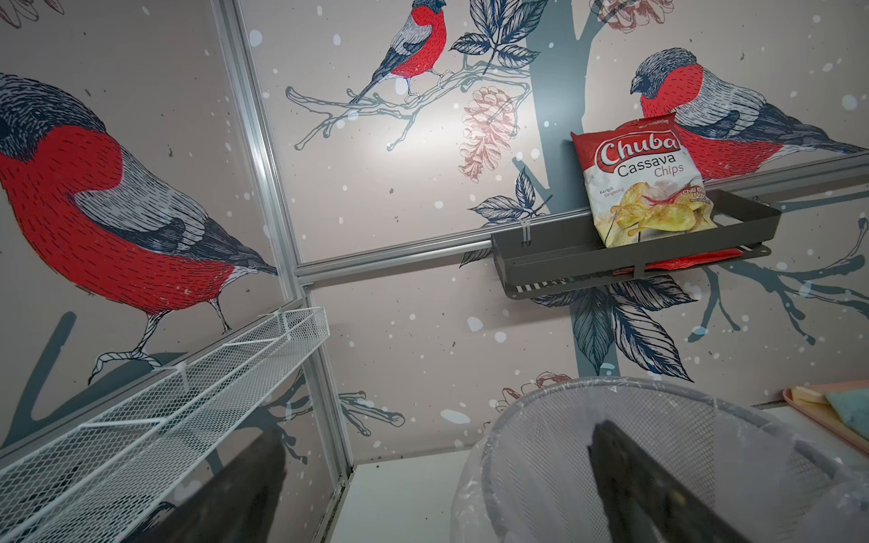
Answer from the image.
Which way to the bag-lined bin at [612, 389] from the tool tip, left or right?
In the photo, the bag-lined bin at [612, 389] is found to the right of the gripper.

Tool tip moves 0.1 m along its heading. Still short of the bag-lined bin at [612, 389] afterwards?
Yes

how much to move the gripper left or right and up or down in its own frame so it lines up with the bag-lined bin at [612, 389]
The sideways and vertical offset from the gripper's axis to the bag-lined bin at [612, 389] is 0.198 m to the right and 0.179 m down.

